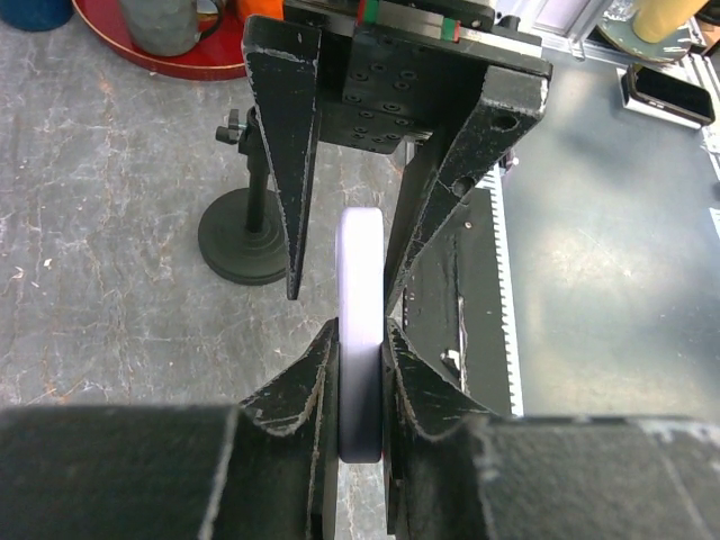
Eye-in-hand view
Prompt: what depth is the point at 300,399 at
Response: 81 mm

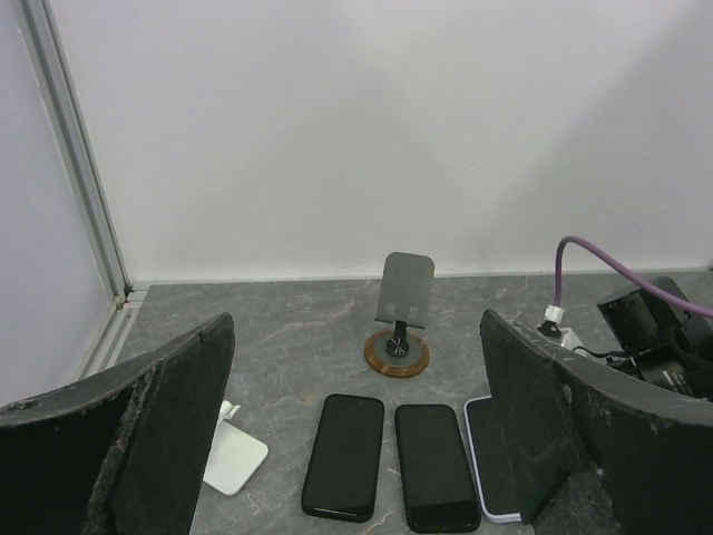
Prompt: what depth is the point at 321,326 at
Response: 676 mm

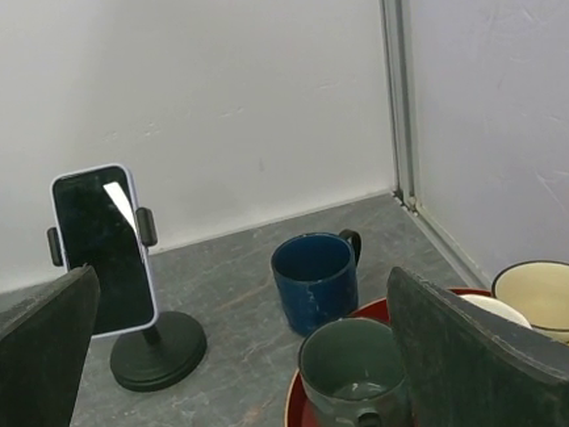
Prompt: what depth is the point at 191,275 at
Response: 706 mm

